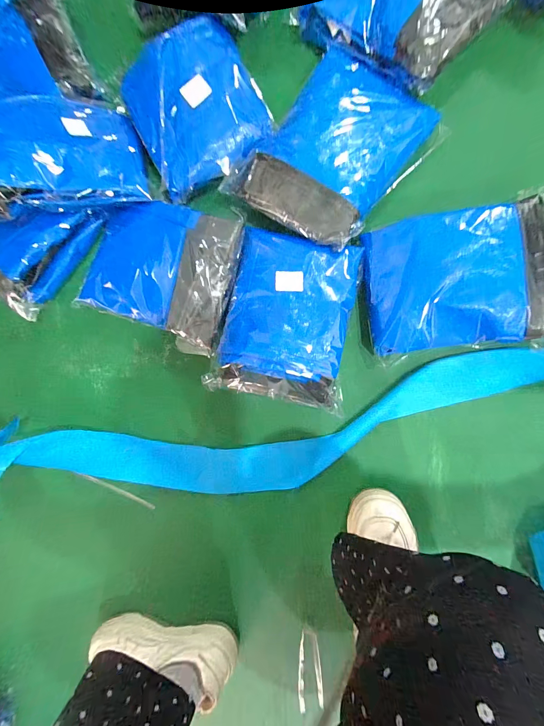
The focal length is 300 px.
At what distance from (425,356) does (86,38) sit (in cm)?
77.4

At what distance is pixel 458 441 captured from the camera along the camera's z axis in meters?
0.491

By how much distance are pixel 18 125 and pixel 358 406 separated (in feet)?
2.143

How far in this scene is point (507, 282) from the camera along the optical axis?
1.290ft

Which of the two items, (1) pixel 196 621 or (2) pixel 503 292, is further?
(1) pixel 196 621

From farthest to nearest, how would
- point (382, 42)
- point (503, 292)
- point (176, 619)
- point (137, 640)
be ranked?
1. point (176, 619)
2. point (137, 640)
3. point (382, 42)
4. point (503, 292)

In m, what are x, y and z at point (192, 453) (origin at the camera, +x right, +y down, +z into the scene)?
(-0.142, 0.161, 0.538)

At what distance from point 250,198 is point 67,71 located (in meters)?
0.382

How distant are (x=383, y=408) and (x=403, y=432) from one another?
0.180 ft

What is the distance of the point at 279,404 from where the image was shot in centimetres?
51.7

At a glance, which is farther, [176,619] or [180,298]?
[176,619]

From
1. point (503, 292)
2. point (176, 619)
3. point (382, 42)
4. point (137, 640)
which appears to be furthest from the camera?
point (176, 619)

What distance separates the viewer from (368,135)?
1.423ft

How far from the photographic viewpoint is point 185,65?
1.486ft

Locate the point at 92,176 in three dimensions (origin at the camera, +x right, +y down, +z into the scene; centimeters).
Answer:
(-26.8, -27.8, 45.1)

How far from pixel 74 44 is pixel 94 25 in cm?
5.2

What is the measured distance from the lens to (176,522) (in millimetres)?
570

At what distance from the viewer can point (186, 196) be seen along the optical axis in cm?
48.7

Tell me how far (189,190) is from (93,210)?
6.88 inches

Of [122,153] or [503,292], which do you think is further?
[122,153]

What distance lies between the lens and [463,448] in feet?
1.613

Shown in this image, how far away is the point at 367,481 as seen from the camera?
508 millimetres

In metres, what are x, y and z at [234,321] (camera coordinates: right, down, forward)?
(-0.056, -0.061, 0.449)
